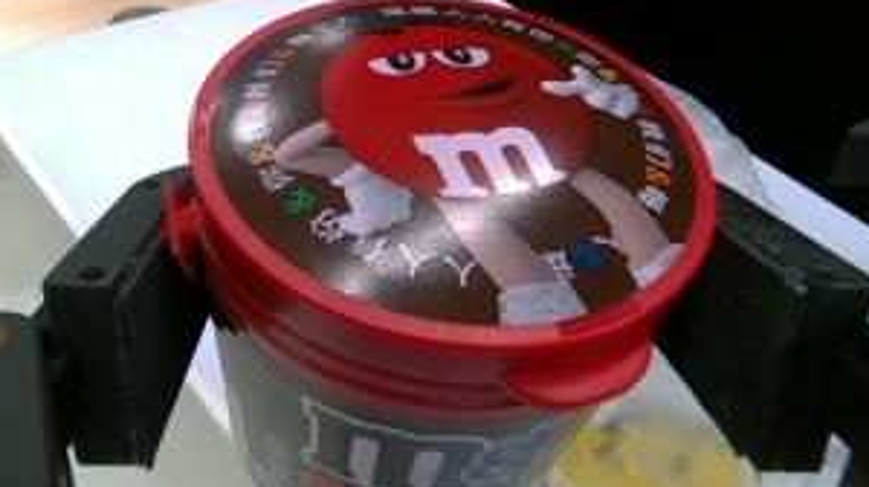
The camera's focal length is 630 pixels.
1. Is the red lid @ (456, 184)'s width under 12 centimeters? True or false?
True
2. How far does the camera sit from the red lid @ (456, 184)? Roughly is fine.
0.07 meters
